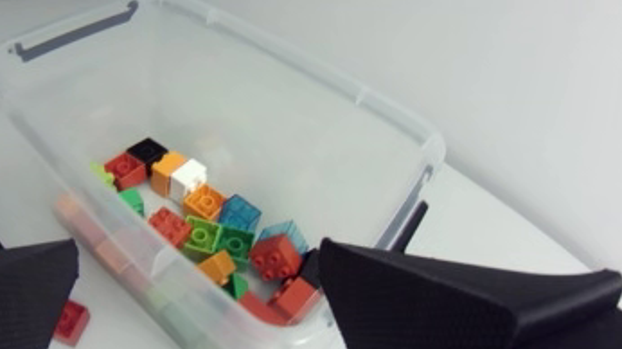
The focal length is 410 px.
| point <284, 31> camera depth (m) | 0.599 |
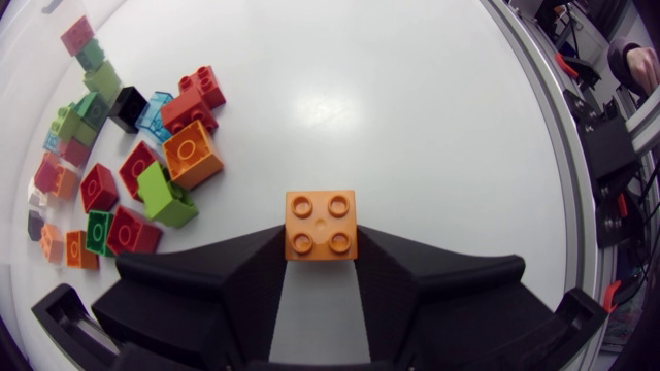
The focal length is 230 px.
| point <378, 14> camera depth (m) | 0.214 |
